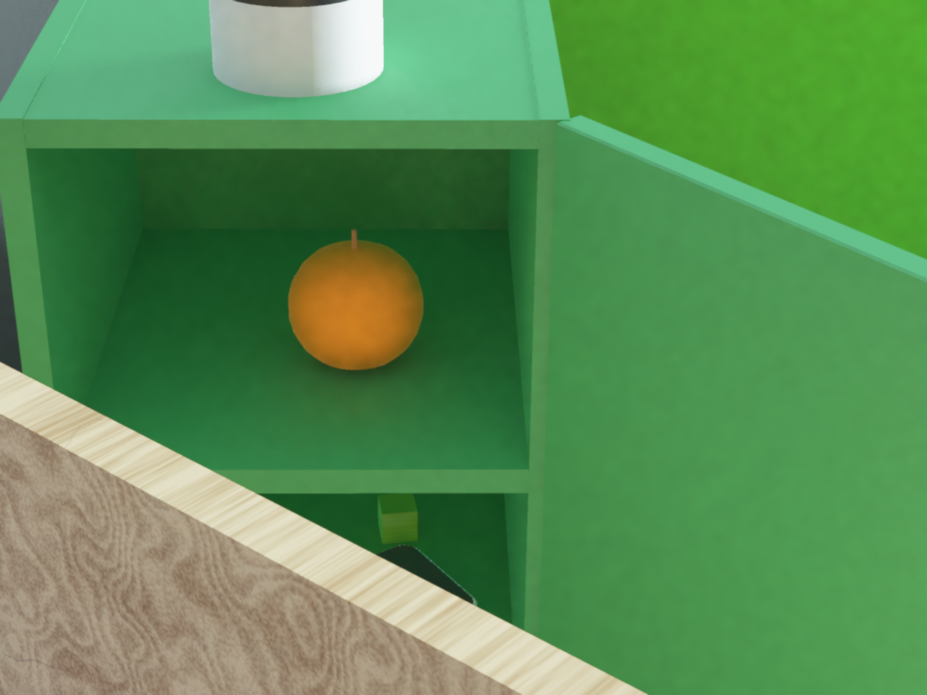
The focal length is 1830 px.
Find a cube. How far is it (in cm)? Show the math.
Pixel: (397, 517)
Edge pixels: (378, 519), (416, 517)
Apparent size = sqrt((416 - 378)^2 + (519 - 517)^2) = 38 px
Actual size ≈ 2.3 cm
Depth = focal length * actual size / apparent size = 1830 * 2.3 / 38 = 110.8 cm
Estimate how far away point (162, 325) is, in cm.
97.2
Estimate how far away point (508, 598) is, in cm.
105.1
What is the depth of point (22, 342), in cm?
81.4
